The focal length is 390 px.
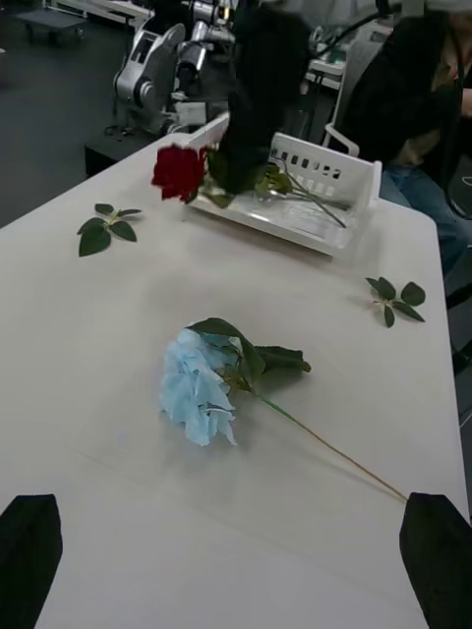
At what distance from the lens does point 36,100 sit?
3087 millimetres

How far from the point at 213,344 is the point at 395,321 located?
347 millimetres

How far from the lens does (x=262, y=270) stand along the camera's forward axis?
25.88 inches

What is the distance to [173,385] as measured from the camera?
405 millimetres

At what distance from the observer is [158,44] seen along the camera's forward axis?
6.035ft

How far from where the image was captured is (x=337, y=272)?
2.293 ft

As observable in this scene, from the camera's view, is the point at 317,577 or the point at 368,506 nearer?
the point at 317,577

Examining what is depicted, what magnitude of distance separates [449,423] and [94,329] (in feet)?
1.553

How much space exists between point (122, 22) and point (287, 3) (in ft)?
20.537

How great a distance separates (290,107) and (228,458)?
423 millimetres

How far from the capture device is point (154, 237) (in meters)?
0.670

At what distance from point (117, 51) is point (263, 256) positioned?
5221 mm

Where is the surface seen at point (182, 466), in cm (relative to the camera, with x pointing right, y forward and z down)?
(-5.2, 39.0, 15.4)

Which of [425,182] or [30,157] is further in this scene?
[30,157]

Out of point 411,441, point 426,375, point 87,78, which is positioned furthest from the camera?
point 87,78

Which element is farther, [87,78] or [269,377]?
[87,78]

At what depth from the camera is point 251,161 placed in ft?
1.627

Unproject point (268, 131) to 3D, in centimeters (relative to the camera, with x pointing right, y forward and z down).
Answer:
(4.4, 48.0, -23.0)

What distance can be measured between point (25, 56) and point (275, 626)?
503.8 centimetres

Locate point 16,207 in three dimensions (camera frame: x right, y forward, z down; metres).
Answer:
(-1.155, 2.030, -0.569)

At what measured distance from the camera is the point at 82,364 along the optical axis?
45.5 centimetres

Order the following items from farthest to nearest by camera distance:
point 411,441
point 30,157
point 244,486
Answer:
1. point 30,157
2. point 411,441
3. point 244,486

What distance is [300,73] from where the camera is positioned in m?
0.452
